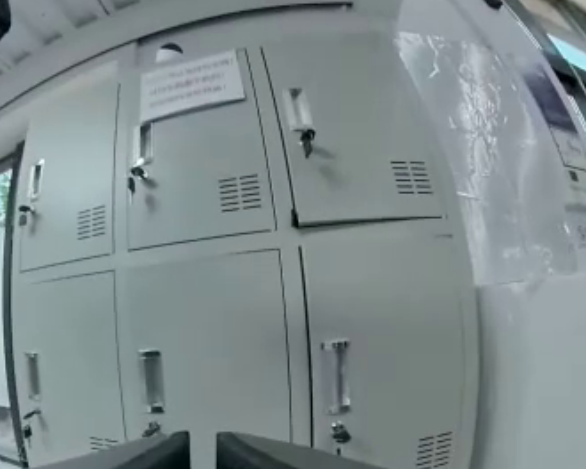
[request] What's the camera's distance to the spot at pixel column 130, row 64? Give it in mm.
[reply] Around 1143 millimeters
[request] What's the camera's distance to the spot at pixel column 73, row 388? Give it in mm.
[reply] Around 332 millimeters
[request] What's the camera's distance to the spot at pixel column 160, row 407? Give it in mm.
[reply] Around 344 millimeters
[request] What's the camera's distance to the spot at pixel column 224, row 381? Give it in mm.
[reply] Around 370 millimeters
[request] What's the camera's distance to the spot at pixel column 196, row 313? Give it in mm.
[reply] Around 398 millimeters
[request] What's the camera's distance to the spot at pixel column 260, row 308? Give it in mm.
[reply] Around 409 millimeters
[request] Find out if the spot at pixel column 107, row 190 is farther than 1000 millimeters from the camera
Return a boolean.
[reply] False
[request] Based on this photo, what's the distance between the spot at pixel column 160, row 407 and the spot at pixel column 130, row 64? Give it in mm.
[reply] Around 1540 millimeters
